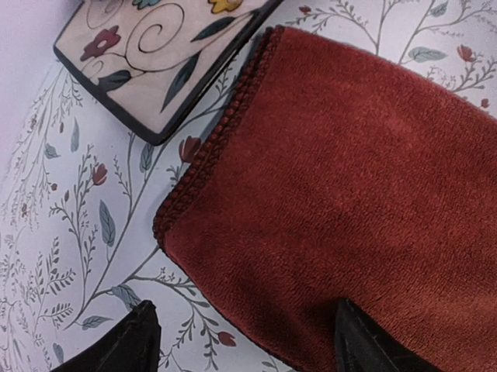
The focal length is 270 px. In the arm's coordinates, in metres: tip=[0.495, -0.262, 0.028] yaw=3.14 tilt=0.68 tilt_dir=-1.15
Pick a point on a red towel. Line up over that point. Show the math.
Red towel: pixel (342, 181)
Where the gripper would land: (250, 313)
Gap right in the picture ≈ 0.037 m
Gap up in the picture ≈ 0.052 m
Picture right, in the arm's axes = (cos(yaw), sin(yaw)) = (cos(3.14), sin(3.14)) = (-1.000, 0.002)
Picture up, in the arm's axes = (-sin(yaw), cos(yaw)) = (-0.002, -1.000)
Move = gap right · picture right + gap up · picture up = 0.037 · (-1.000, 0.002) + 0.052 · (-0.002, -1.000) = (-0.037, -0.052) m
Target = tip + move = (0.495, -0.262) + (-0.037, -0.052) = (0.458, -0.314) m
Length of the move = √((-0.037)² + (-0.052)²) = 0.064 m
Lined up already (within 0.02 m)? 0.064 ≥ 0.02, so no
